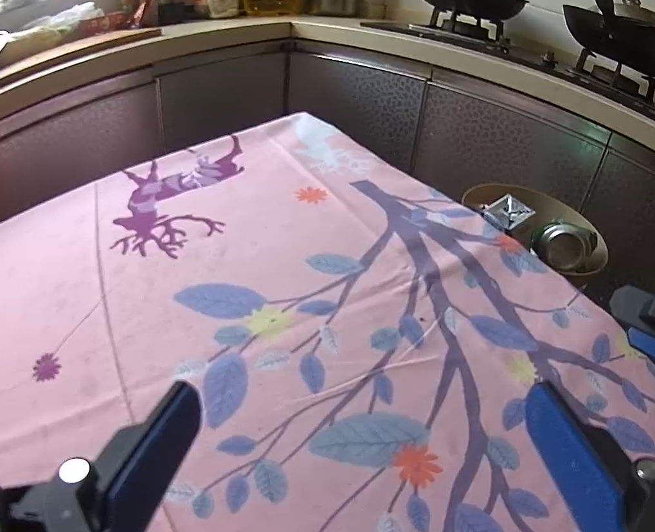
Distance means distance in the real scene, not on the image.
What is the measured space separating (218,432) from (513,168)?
0.721 m

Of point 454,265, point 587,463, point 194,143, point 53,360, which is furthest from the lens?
point 194,143

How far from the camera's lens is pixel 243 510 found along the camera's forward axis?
0.588 ft

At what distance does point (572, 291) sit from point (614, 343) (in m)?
0.062

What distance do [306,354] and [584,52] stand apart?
37.06 inches

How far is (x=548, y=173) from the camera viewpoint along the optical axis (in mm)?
665

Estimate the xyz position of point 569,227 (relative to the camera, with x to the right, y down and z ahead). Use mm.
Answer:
(280, -48, 399)

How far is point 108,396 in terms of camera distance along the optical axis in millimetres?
220

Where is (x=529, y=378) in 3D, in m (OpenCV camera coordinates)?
(0.144, 0.080, 0.250)

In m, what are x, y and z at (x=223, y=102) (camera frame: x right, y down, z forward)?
(-0.242, -0.373, 0.832)

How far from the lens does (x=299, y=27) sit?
84.0cm

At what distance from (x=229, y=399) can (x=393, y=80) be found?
2.494 feet

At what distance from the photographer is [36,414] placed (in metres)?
0.201

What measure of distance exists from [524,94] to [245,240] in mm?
593

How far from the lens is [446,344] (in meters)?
0.272

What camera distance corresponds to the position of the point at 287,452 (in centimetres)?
20.8

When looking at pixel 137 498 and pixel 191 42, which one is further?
pixel 191 42

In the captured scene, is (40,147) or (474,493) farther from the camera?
(40,147)

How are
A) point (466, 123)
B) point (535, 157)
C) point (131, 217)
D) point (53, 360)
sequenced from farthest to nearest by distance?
1. point (466, 123)
2. point (535, 157)
3. point (131, 217)
4. point (53, 360)

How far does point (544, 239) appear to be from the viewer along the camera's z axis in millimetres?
415

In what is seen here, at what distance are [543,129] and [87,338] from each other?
75.8 centimetres

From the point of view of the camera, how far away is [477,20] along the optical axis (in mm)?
892

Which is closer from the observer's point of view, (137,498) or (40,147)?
(137,498)
